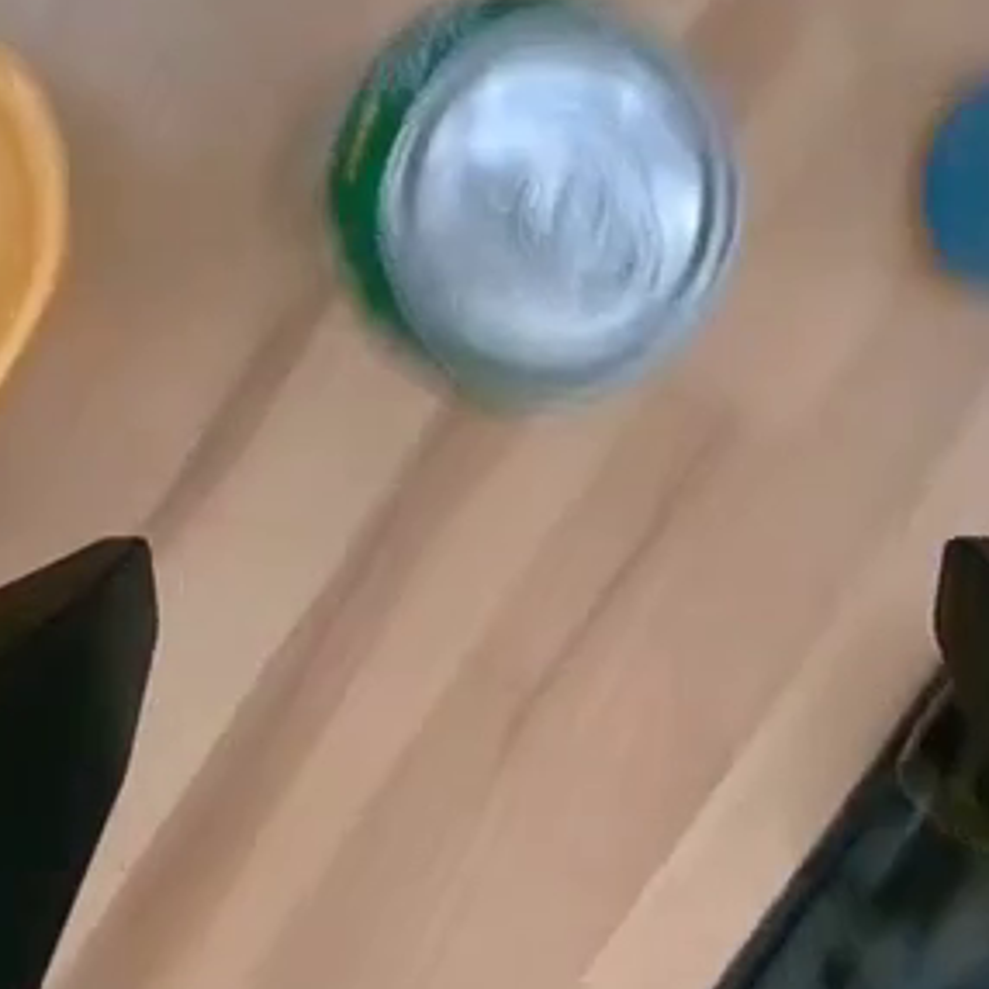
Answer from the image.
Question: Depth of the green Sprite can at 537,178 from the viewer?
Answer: It's 0.160 meters away.

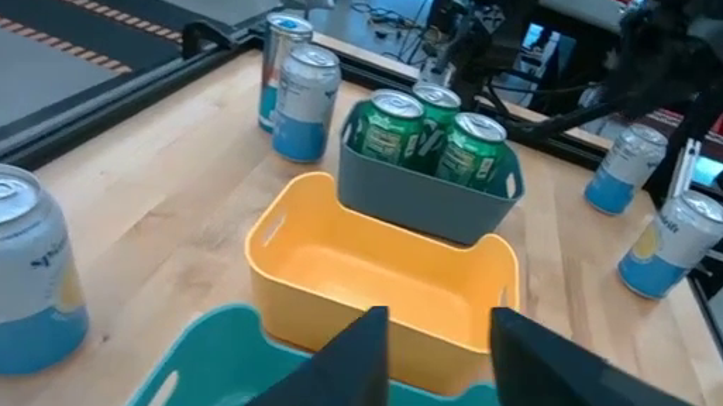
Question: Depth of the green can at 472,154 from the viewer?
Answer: It's 0.460 meters away.

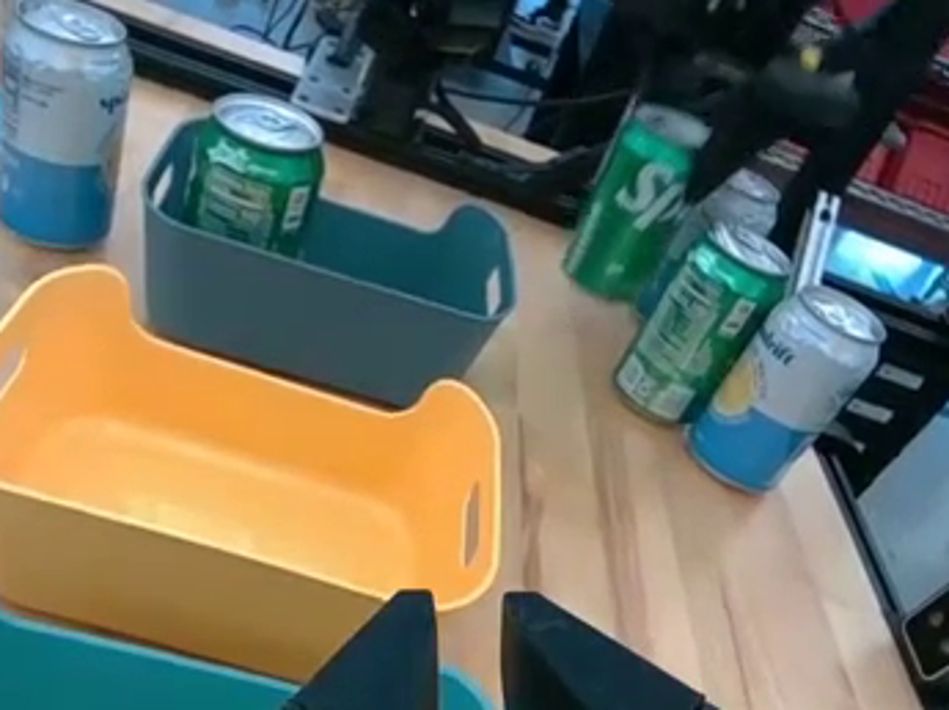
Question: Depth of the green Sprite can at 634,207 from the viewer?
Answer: It's 0.623 meters away.

